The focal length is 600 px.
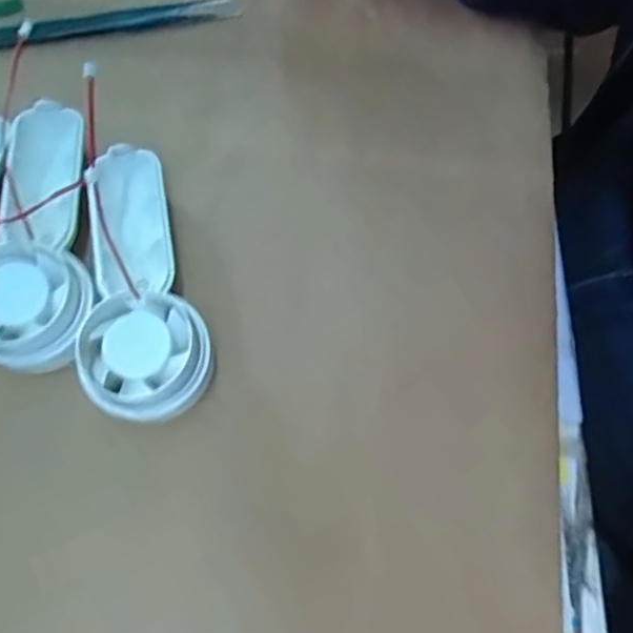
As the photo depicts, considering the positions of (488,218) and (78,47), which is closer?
(488,218)

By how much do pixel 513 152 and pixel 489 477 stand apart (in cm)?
14.1

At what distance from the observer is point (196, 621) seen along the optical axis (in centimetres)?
22.2

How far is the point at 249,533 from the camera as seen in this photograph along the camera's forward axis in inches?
9.05

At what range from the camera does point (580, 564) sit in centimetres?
21.6

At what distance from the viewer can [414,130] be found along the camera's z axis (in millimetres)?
268

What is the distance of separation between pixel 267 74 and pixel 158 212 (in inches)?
3.54

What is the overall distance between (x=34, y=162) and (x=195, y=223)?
71 mm

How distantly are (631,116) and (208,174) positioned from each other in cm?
18.6

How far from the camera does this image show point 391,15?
29.3cm

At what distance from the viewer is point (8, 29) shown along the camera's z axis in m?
0.281

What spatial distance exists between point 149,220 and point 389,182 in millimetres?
104

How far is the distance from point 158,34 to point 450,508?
0.249 meters

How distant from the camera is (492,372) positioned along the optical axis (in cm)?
23.3

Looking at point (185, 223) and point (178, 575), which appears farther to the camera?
point (185, 223)

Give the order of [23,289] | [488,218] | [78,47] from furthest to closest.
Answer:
[78,47] > [488,218] > [23,289]

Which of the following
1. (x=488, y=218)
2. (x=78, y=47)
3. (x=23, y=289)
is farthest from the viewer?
(x=78, y=47)

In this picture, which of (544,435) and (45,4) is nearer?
(544,435)

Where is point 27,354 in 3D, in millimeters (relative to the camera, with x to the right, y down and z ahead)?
(-106, 14, 220)

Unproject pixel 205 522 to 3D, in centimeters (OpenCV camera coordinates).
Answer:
(-4.2, 7.8, 22.8)

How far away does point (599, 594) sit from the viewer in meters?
0.213

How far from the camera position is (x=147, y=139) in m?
0.265

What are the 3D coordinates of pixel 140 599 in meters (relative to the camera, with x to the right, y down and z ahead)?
(-0.064, 0.104, 0.220)
